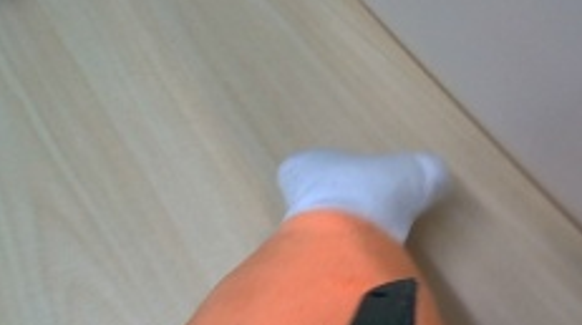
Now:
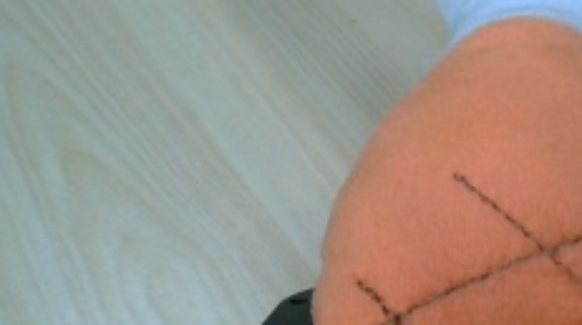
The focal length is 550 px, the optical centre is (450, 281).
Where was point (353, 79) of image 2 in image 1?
hidden
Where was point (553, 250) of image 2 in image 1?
moved
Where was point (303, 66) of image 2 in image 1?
hidden
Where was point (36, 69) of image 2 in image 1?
[96, 287]
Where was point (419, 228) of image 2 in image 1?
moved
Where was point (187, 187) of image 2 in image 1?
out of view
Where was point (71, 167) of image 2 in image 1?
out of view
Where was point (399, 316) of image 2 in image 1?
moved
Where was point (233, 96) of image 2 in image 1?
out of view
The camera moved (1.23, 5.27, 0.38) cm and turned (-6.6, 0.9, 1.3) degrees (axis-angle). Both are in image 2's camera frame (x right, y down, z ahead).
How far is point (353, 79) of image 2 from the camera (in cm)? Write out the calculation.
Same point in image 1: hidden, so can't triangulate
Depth ≈ 16.9 cm
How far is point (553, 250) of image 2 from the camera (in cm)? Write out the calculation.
Same point in image 1: it moved, so can't triangulate
Depth ≈ 7.1 cm
